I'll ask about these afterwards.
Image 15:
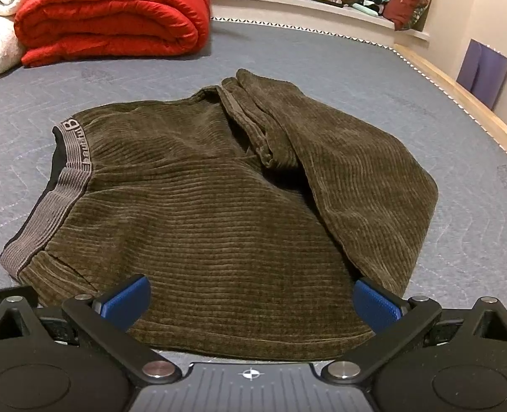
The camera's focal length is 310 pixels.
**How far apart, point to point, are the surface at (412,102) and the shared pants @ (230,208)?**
27.4 inches

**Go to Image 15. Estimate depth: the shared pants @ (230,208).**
13.7 inches

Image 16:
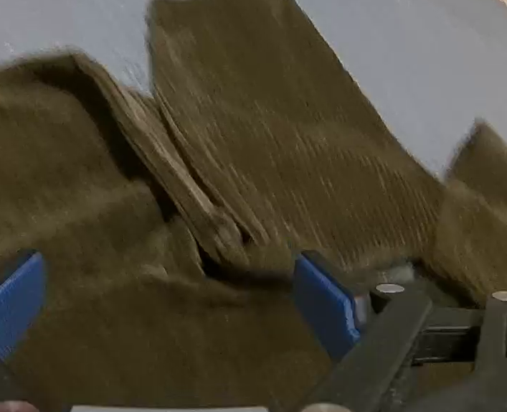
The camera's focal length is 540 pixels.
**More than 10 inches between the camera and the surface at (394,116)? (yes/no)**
yes

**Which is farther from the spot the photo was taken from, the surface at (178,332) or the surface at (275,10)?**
the surface at (275,10)

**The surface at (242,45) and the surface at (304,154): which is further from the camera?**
the surface at (242,45)

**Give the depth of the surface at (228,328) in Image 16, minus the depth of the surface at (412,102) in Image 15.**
-17.8 inches

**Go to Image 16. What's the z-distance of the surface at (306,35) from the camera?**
21.3 inches

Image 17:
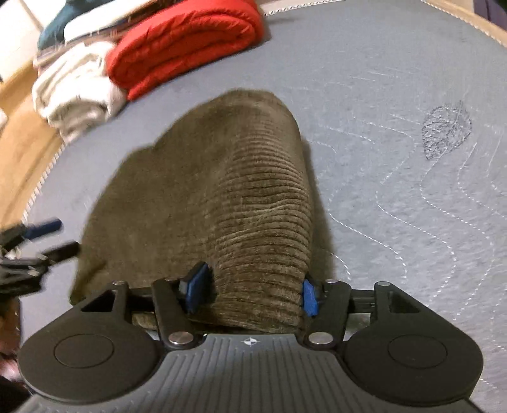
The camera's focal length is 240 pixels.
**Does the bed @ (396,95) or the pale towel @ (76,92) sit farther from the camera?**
the pale towel

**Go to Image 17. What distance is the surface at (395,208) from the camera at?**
8.2 inches

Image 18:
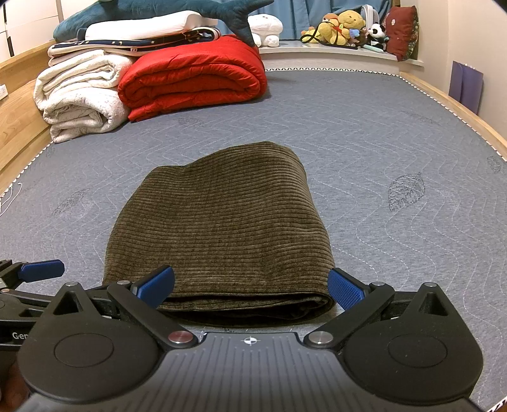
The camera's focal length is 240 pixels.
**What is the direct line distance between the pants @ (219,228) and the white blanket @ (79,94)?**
39.1 inches

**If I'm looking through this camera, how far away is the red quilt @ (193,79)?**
29.3 inches

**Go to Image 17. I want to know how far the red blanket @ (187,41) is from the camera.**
23.4 inches

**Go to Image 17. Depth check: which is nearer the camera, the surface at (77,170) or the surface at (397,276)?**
the surface at (397,276)

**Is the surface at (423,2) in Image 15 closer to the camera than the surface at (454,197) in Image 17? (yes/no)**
no

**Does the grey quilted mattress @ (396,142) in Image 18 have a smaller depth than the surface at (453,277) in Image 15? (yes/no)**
no

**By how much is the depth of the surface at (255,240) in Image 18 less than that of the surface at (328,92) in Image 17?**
2.9 inches

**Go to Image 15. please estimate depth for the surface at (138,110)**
19.6 inches

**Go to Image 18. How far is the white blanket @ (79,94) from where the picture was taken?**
28.9 inches

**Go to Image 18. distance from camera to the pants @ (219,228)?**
11.9 inches

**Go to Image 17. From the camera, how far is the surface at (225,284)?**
4.9 inches

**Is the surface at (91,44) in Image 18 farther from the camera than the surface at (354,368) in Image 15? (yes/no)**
yes

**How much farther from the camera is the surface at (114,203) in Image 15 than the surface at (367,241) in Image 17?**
5.6 inches

